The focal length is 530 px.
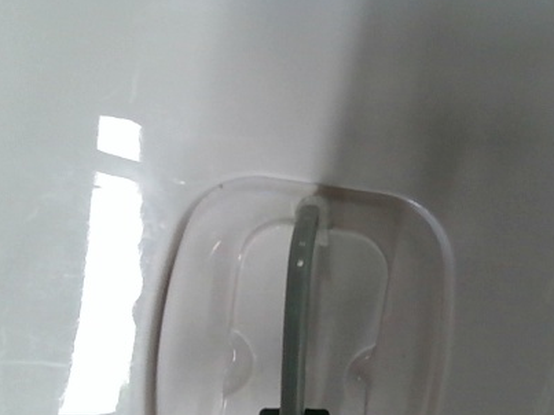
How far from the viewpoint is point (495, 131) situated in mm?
191

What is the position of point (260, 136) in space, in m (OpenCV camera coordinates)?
(-0.005, -0.025, 0.190)

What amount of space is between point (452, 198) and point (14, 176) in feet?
0.506

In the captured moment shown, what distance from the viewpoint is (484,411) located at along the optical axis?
19.9cm

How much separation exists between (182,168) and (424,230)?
90mm

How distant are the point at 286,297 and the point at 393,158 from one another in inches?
2.51

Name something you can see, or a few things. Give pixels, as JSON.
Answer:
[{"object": "clear handle", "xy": [303, 292]}]

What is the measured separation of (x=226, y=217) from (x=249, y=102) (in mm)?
41

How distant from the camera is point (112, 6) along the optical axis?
0.608 ft

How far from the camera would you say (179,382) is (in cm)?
19.5

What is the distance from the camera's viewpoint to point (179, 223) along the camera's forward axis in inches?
7.59

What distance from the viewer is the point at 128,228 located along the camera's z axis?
193 mm

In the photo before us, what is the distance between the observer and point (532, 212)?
19.5 centimetres

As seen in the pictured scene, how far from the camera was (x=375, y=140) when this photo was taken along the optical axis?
0.190 metres

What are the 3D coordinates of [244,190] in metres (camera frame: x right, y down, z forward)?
(-0.011, -0.006, 0.191)
